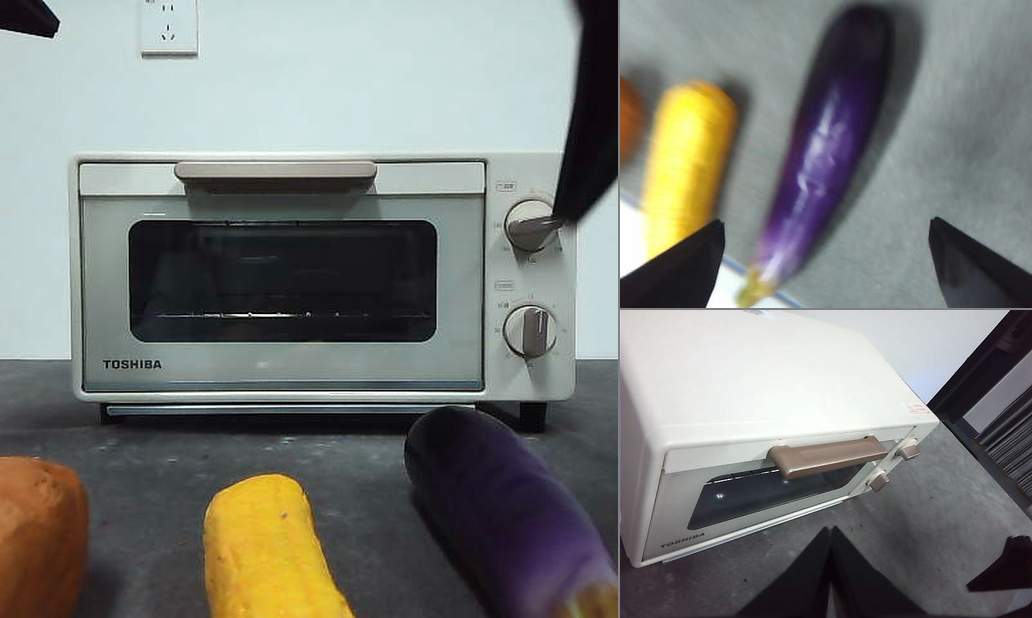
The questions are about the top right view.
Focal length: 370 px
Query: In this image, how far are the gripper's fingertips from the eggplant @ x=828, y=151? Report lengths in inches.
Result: 3.4
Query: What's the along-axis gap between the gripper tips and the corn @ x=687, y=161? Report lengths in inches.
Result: 4.5
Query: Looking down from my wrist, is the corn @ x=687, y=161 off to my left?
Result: Yes.
